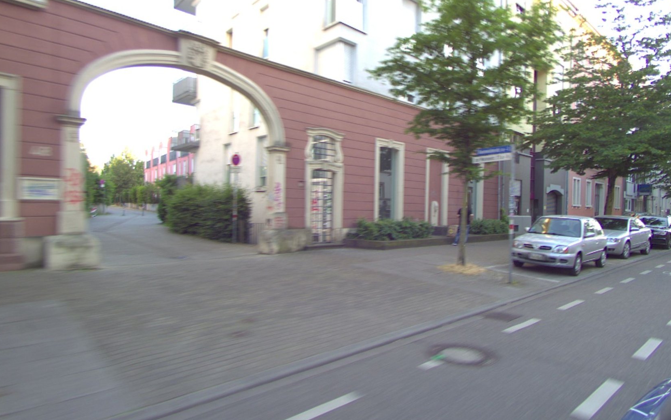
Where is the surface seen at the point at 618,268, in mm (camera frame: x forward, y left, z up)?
(11470, -7840, -1551)

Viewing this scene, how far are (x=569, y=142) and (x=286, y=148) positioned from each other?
14384 mm

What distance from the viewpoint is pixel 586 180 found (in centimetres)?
3124

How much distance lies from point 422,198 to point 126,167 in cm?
6753

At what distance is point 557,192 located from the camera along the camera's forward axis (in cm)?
2871

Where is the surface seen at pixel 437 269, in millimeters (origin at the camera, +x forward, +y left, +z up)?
(9652, -2421, -1366)

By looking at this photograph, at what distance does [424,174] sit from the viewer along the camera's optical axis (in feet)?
55.8

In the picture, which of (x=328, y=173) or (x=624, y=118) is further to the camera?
(x=624, y=118)

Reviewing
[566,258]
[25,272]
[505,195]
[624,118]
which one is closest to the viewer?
[25,272]

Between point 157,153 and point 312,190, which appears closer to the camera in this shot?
point 312,190

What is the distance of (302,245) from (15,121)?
25.3ft

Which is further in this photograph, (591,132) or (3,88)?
(591,132)

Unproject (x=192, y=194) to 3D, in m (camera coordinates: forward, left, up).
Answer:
(16.69, 6.04, 0.62)

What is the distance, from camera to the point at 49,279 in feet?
23.2

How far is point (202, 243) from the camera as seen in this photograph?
45.9 ft

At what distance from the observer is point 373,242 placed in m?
13.4

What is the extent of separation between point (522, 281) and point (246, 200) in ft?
33.4

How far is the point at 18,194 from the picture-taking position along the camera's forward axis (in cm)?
767

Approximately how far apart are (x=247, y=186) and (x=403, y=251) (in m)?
8.42

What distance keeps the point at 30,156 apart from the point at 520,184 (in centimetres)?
2302

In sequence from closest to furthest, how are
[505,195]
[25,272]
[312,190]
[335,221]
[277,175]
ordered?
[25,272] → [277,175] → [335,221] → [312,190] → [505,195]

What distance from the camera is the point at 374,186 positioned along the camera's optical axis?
14.9 metres

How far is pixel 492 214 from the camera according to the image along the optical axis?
21.1 meters
